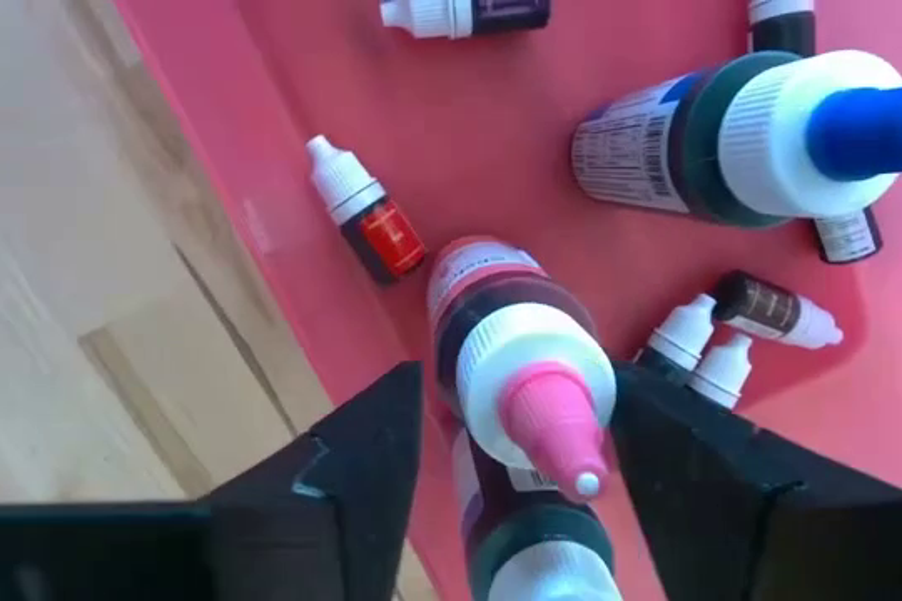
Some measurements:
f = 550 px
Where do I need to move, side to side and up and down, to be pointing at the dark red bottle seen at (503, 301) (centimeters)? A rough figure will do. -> left by 1 cm, then up by 2 cm
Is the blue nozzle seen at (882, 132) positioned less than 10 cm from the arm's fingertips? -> yep
